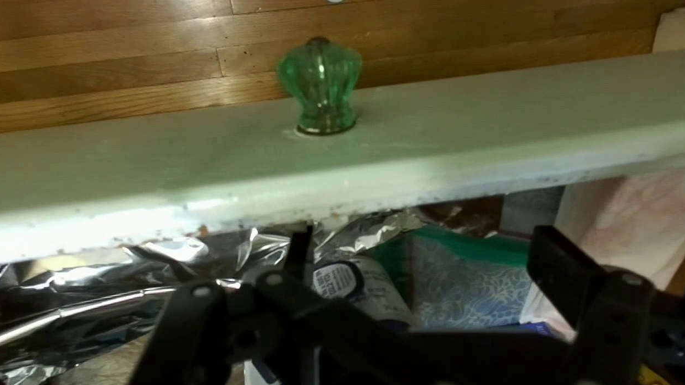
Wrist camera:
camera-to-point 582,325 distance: 8.9 cm
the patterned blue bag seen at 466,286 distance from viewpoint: 26.8 cm
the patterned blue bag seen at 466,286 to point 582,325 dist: 18.4 cm
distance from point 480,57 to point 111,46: 77.9 cm
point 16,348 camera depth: 23.1 cm
